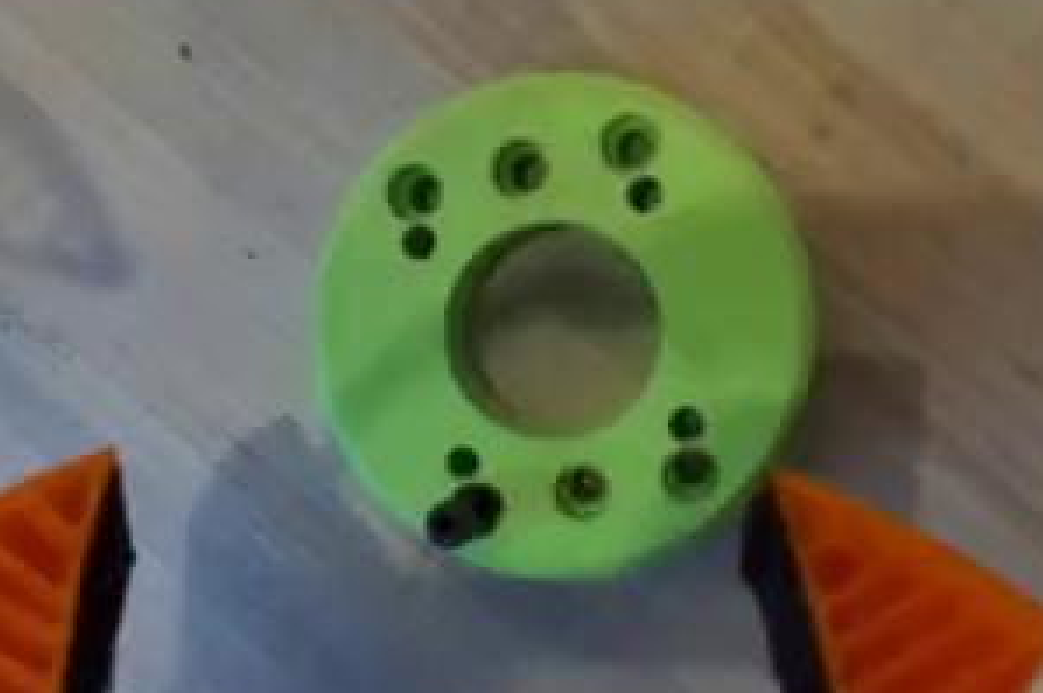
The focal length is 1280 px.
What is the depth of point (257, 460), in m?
0.26
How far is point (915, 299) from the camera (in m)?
0.23
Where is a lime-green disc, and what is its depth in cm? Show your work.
Location: (551, 152)
Edges: (567, 75), (567, 575)
Size in the image = 575 - 75 = 500 px
Actual size ≈ 8.7 cm
Distance = focal length · actual size / size in the image = 1280 · 8.7 / 500 = 22.3 cm
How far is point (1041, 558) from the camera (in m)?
0.23
